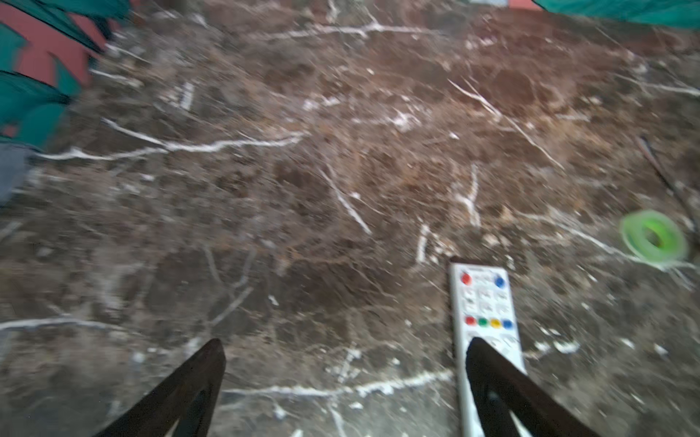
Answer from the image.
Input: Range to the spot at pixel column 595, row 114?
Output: Around 0.317 m.
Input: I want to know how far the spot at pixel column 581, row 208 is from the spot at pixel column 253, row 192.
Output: I'd say 0.357 m.
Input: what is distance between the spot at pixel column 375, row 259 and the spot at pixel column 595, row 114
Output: Around 0.345 m, point to point.
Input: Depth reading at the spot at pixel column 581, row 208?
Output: Around 0.268 m.
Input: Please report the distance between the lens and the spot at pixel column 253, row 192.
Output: About 0.261 m.
